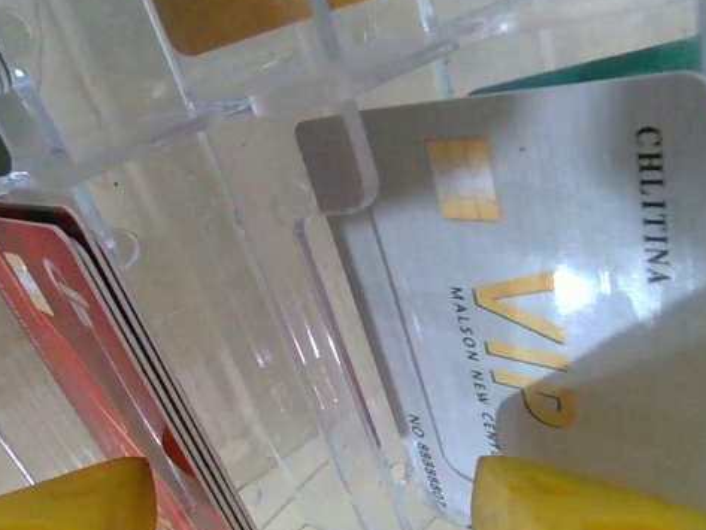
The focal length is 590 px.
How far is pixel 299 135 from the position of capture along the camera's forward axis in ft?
0.28

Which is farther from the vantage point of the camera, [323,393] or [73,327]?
[323,393]

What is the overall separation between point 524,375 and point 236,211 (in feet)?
0.26

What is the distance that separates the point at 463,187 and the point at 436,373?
35 millimetres

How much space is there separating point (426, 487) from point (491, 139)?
75mm

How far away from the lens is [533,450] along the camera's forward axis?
0.301 feet

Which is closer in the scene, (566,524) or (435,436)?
(566,524)

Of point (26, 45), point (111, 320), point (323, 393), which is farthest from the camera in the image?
point (323, 393)

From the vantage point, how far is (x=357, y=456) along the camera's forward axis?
0.577 feet

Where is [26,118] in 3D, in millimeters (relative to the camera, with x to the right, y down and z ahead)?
(-61, -27, 104)

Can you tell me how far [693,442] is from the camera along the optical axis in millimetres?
74

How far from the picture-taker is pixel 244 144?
0.438 ft

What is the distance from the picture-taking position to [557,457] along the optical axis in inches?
3.52

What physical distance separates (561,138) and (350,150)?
0.094 ft

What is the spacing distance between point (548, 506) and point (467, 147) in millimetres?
45

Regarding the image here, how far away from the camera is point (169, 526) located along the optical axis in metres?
0.11

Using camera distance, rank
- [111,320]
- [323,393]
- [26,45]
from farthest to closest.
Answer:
1. [323,393]
2. [26,45]
3. [111,320]

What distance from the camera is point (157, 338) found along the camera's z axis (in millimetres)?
130

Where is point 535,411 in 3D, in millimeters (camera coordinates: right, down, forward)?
(26, 21, 87)

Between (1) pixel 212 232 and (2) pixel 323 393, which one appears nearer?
(1) pixel 212 232

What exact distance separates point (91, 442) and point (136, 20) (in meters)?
0.09

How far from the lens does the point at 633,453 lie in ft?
0.26

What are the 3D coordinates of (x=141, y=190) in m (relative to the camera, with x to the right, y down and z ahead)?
(-0.045, -0.016, 0.121)
